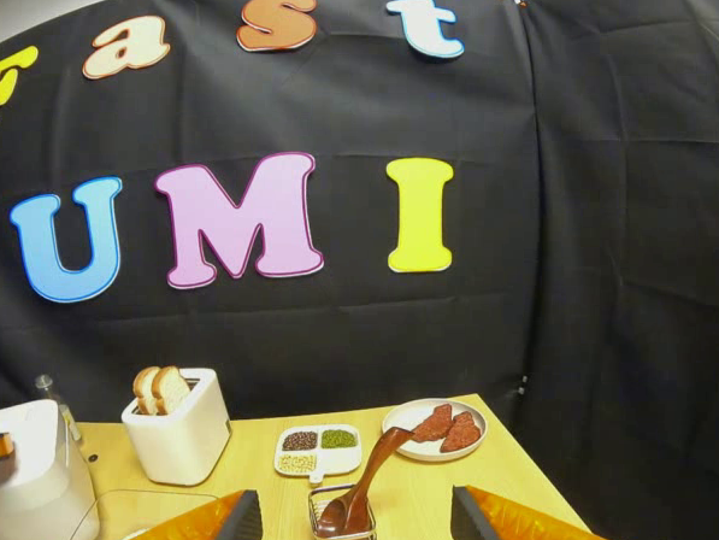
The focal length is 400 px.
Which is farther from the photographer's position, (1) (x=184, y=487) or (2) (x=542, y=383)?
(2) (x=542, y=383)

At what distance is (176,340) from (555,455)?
1.048 metres

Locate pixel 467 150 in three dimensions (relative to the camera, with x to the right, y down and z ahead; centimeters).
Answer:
(27.5, -35.5, 93.0)

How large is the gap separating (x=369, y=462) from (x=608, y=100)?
1.030 m

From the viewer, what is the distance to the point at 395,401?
93.4 centimetres

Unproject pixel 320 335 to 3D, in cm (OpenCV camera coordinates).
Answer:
(-8.9, 17.2, 88.6)

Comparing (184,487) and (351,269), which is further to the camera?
(351,269)

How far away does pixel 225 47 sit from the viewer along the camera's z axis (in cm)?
79.5

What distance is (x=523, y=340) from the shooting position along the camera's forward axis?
0.994m

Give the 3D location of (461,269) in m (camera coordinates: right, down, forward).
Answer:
(0.252, -0.006, 0.939)

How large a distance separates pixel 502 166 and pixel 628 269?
0.435m

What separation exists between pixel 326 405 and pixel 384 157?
69.8 cm

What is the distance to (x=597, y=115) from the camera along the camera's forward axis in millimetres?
776

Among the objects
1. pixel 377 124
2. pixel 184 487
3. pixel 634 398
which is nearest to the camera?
pixel 184 487

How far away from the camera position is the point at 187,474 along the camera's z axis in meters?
0.520

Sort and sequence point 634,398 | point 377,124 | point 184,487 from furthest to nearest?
point 377,124
point 634,398
point 184,487

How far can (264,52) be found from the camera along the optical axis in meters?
0.817

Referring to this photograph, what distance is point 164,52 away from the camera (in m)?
0.761

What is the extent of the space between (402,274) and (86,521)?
852 millimetres

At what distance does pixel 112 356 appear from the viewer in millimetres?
814

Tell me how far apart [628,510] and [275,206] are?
1.176 meters

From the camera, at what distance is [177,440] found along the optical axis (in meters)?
0.516
